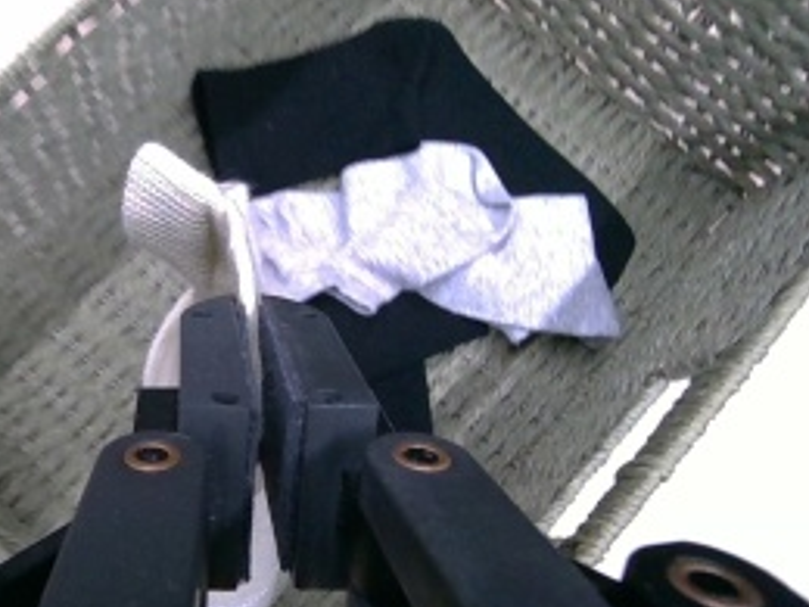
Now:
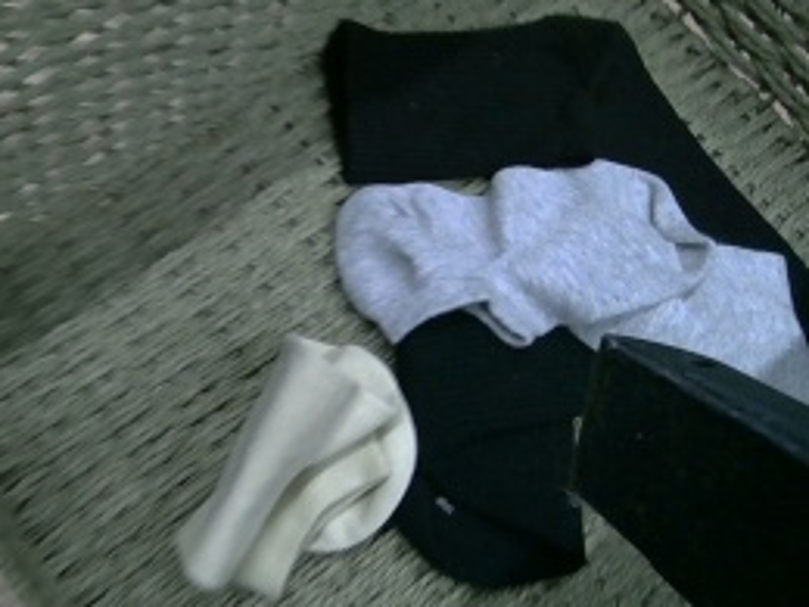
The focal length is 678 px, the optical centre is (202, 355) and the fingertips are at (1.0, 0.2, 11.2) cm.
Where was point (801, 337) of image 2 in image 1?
[595, 264]
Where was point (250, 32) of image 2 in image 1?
[117, 109]
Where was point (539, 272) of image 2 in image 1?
[376, 253]
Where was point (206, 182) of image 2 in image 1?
[113, 223]
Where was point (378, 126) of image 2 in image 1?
[241, 151]
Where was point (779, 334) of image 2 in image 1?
[576, 265]
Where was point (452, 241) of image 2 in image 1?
[308, 238]
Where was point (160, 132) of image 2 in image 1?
[68, 195]
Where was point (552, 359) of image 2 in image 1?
[400, 318]
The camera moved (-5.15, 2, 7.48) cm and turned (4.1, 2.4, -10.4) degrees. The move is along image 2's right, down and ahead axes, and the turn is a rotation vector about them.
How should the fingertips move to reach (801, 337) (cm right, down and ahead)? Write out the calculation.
In image 1: (595, 264)
Lens distortion: small
Without the rotation = (595, 264) rotated by (-4.1, -2.4, 10.4) degrees = (562, 382)
Shift in x = 562 − 801 = -239 px
Pixels from centre = 562 − 202 = 360 px
Depth = (focal length × move right − pixels from centre × move ahead) ÷ shift = (678 × (-5.15) − 360 × 7.48) ÷ (-239) = (-3491.7 − 2692.8) ÷ (-239) = -6184.5 ÷ (-239) = 25.9 cm
Right of the camera ≈ 23.1 cm
Down from the camera ≈ -0.7 cm
From the fingertips = (right, down, depth) − fingertips = (23.1, -0.7, 25.9) − (1.0, 0.2, 11.2) = (22.1, -0.9, 14.7) cm
Between the fingers? no
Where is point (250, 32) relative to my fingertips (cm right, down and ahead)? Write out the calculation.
In image 1: (117, 109)
Lens distortion: small
Without the rotation = (117, 109) rotated by (-4.1, -2.4, 10.4) degrees = (131, 148)
Shift in x = 131 − 250 = -119 px
Pixels from centre = 131 − 202 = -71 px
Depth = (focal length × move right − pixels from centre × move ahead) ÷ shift = (678 × (-5.15) − (-71) × 7.48) ÷ (-119) = (-3491.7 − (-531.08)) ÷ (-119) = -2960.62 ÷ (-119) = 24.9 cm
Right of the camera = (x − centre x) × depth ÷ focal length = (250 − 202) × 24.9 ÷ 678 = 1.8 cm
Down from the camera = (y − centre y) × depth ÷ focal length = (32 − 355) × 24.9 ÷ 678 = -11.9 cm
From the fingertips = (right, down, depth) − fingertips = (1.8, -11.9, 24.9) − (1.0, 0.2, 11.2) = (0.8, -12.1, 13.7) cm
Between the fingers? no
